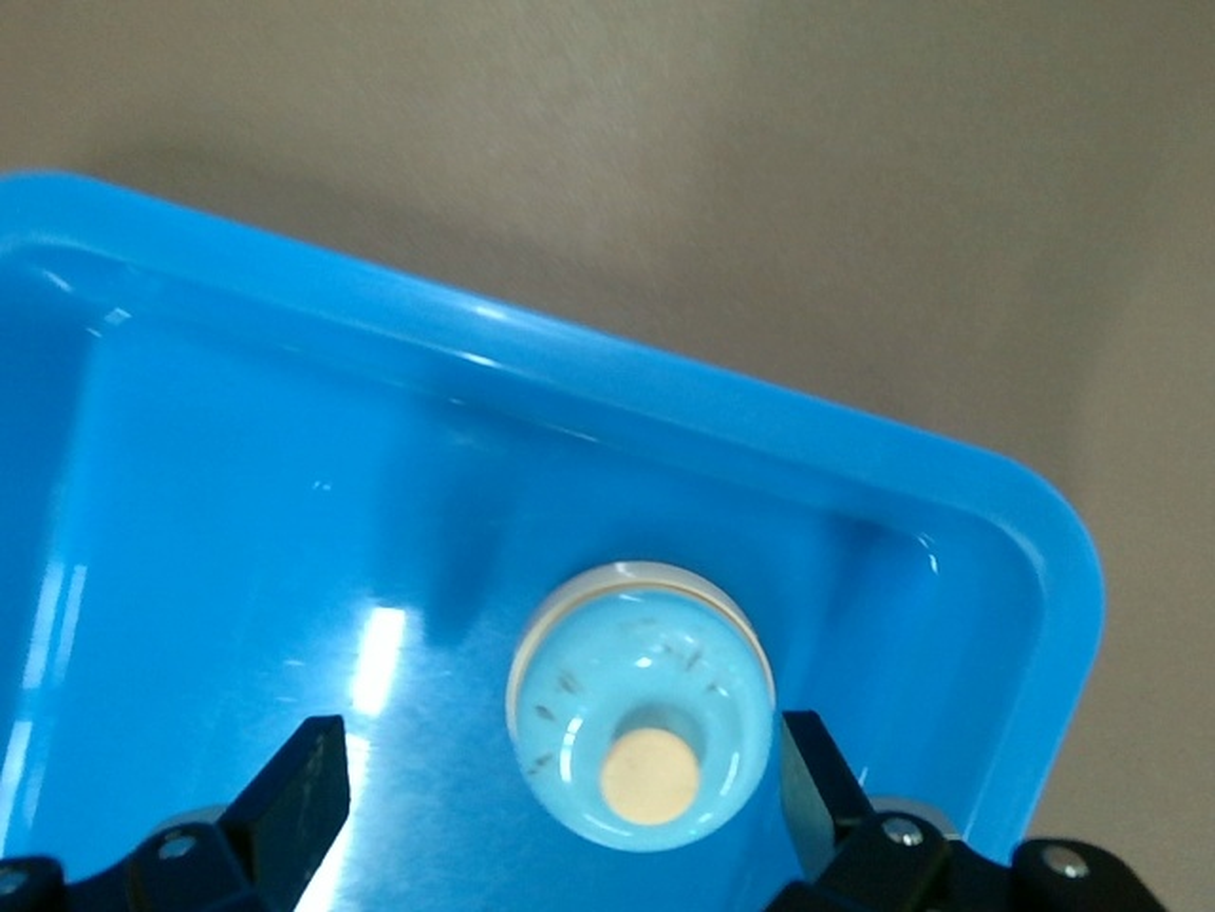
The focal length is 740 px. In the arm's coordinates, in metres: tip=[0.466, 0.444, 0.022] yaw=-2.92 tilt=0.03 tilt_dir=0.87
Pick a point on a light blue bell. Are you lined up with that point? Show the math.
Light blue bell: pixel (642, 732)
Spot straight below the gripper: (563, 726)
Offset right in the picture ≈ 0.017 m
Offset up in the picture ≈ 0.007 m
Picture right, in the arm's axes = (cos(yaw), sin(yaw)) = (cos(-2.92), sin(-2.92)) = (-0.976, -0.220)
Picture up, in the arm's axes = (-sin(yaw), cos(yaw)) = (0.220, -0.976)
Move = offset right * picture right + offset up * picture up = 0.017 * (-0.976, -0.220) + 0.007 * (0.220, -0.976) = (-0.015, -0.011) m
New position = tip + move = (0.466, 0.444) + (-0.015, -0.011) = (0.451, 0.433) m
Length of the move = sqrt((-0.015)^2 + (-0.011)^2) = 0.019 m
Lined up (within 0.02 m)? 0.019 < 0.02, so yes
